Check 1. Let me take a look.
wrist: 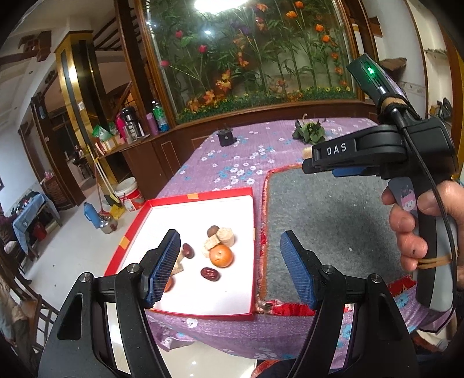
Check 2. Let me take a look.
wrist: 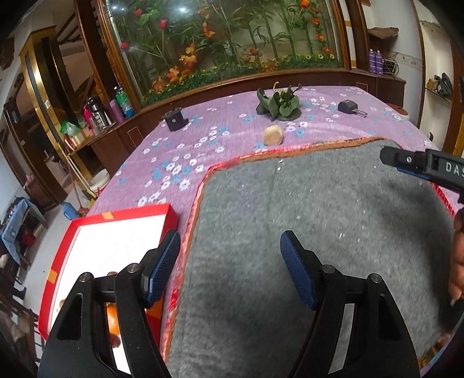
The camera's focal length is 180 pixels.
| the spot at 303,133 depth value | 13.3in |
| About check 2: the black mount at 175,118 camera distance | 20.5in |
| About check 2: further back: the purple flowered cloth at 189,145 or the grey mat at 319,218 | the purple flowered cloth |
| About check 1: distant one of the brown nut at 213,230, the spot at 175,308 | the brown nut at 213,230 |
